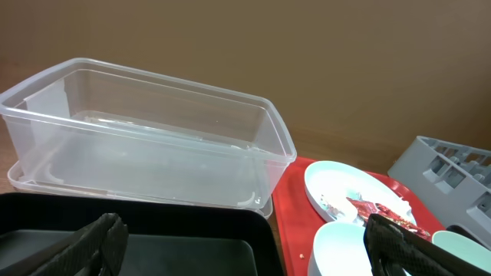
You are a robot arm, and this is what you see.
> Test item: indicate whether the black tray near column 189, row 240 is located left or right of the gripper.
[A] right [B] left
B
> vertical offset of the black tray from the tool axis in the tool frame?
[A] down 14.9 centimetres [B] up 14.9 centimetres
A
